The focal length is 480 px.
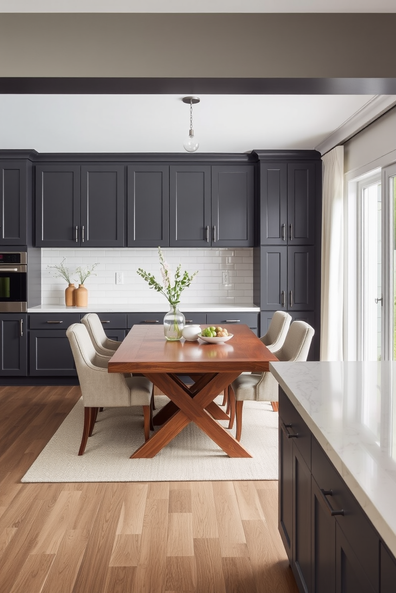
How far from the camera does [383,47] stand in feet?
7.90

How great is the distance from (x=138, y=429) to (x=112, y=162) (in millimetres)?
3052

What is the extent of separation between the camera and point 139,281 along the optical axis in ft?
19.4

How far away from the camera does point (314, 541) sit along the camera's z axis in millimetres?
1492

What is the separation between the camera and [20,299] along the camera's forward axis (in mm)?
5258

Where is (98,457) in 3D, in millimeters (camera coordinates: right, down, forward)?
(-678, 1095, 3260)

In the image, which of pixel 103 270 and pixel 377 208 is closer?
pixel 377 208

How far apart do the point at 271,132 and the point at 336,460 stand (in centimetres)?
393

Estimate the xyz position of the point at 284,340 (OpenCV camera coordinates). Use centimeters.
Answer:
(72, 37, 401)

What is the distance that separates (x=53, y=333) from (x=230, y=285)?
2.15m

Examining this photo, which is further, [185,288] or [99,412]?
[185,288]

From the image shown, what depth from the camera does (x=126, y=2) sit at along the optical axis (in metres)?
2.26

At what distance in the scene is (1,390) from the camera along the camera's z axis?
16.8 feet

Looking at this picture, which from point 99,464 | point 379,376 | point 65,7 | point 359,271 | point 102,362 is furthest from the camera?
point 359,271

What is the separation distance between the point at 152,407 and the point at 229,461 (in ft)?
3.57

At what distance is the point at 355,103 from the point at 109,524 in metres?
3.36

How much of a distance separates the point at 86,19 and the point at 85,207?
3.14 meters

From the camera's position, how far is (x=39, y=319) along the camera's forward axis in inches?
207

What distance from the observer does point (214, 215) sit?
17.9 feet

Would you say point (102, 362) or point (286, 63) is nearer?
point (286, 63)

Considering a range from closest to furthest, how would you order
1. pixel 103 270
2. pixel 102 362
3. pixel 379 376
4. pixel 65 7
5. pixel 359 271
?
pixel 379 376 → pixel 65 7 → pixel 102 362 → pixel 359 271 → pixel 103 270

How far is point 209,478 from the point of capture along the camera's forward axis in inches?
116

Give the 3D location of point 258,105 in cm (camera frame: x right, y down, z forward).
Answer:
(46, -148, 371)
